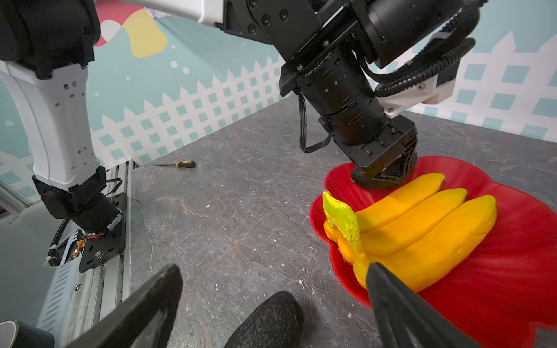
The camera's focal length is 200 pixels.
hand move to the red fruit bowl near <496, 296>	21.9 cm to the right, 10.5 cm down and 5.3 cm forward.
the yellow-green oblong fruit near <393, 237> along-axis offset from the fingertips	11.4 cm.
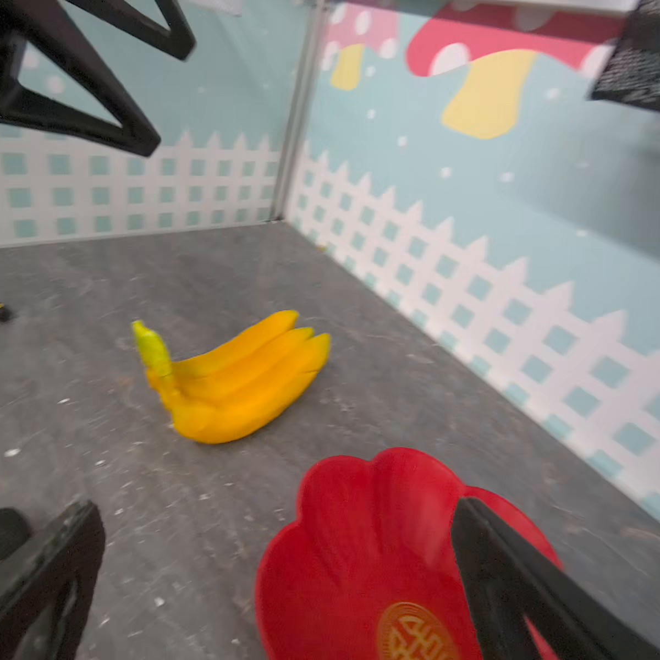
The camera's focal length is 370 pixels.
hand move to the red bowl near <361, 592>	6.7 cm to the right, 22.1 cm down and 10.3 cm forward.
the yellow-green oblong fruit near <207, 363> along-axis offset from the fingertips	28.1 cm.
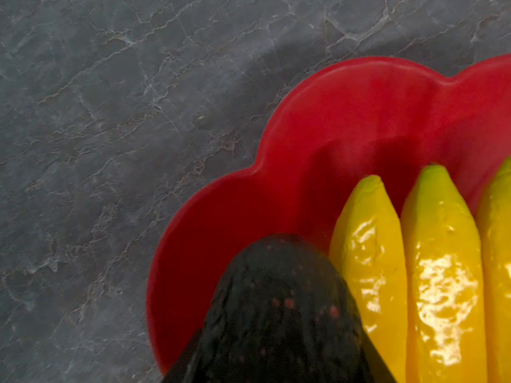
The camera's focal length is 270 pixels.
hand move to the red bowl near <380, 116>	5.1 cm to the right, 6.1 cm up and 6.4 cm forward.
